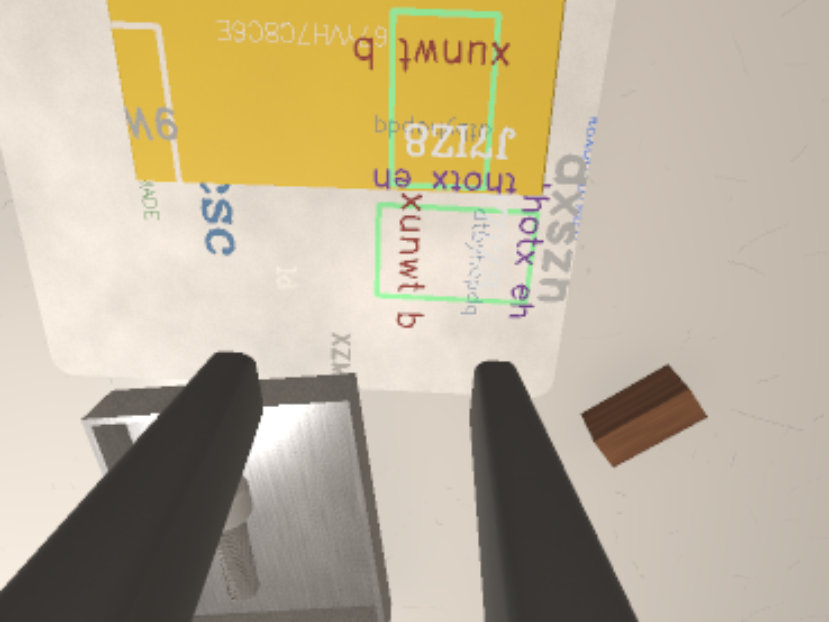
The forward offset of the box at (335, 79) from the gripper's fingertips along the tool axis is 8.1 centimetres.
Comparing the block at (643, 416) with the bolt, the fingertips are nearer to the block.
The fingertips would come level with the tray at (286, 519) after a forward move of 9.1 centimetres.
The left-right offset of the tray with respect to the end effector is 6.3 centimetres left.
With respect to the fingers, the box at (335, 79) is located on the left.
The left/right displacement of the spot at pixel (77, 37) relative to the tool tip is 12.0 centimetres left.
